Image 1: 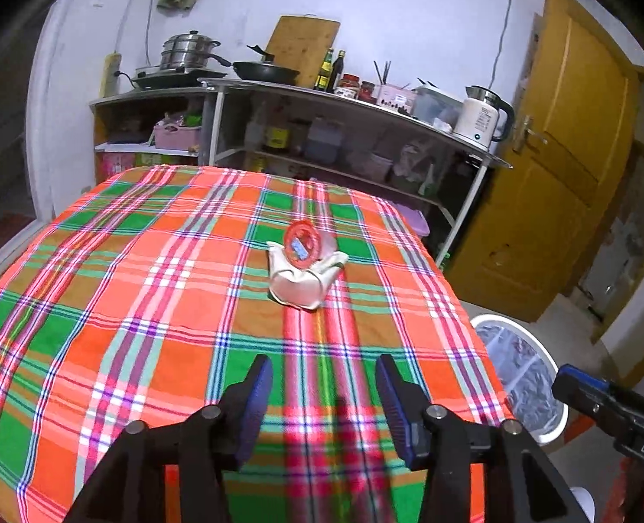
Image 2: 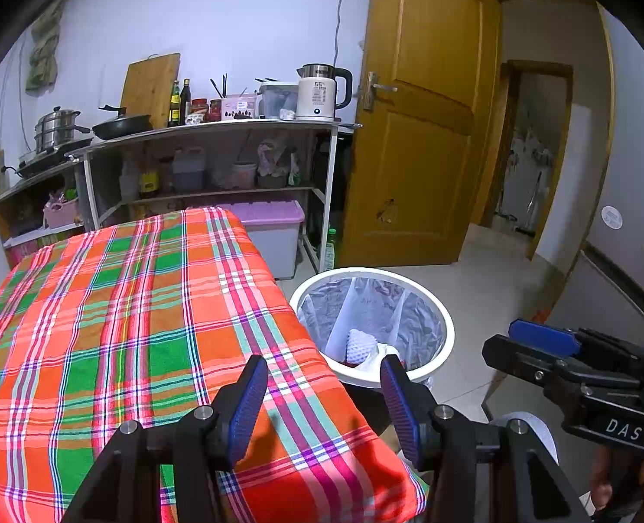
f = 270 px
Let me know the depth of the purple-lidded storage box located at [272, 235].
The range from the camera to the purple-lidded storage box located at [272, 235] is 43.8 in.
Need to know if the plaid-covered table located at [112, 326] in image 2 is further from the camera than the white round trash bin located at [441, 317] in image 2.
no
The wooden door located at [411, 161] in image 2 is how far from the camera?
The z-distance from the camera to the wooden door located at [411, 161] in image 2 is 46.6 in.
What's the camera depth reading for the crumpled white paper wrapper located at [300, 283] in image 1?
The crumpled white paper wrapper located at [300, 283] in image 1 is at a depth of 8.6 in.
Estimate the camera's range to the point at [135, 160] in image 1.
By my estimate, the point at [135, 160] in image 1 is 37.7 in from the camera.
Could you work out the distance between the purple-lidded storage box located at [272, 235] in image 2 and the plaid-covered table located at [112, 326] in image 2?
Between the purple-lidded storage box located at [272, 235] in image 2 and the plaid-covered table located at [112, 326] in image 2, the distance is 35.3 in.
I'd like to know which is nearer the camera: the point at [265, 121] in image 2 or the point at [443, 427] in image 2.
The nearer to the camera, of the point at [265, 121] in image 2 and the point at [443, 427] in image 2, is the point at [443, 427] in image 2.
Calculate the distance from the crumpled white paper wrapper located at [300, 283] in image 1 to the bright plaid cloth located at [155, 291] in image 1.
A straight line from the crumpled white paper wrapper located at [300, 283] in image 1 to the bright plaid cloth located at [155, 291] in image 1 would be 5.3 in long.
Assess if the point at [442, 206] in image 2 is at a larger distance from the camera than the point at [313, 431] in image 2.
yes
